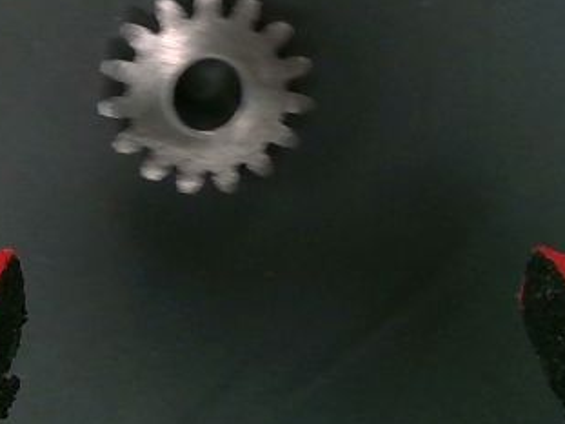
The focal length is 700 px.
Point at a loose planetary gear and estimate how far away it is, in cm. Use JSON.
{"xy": [208, 93], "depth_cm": 16.2}
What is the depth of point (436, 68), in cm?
16.9
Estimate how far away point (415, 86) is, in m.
0.17
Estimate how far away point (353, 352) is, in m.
0.18
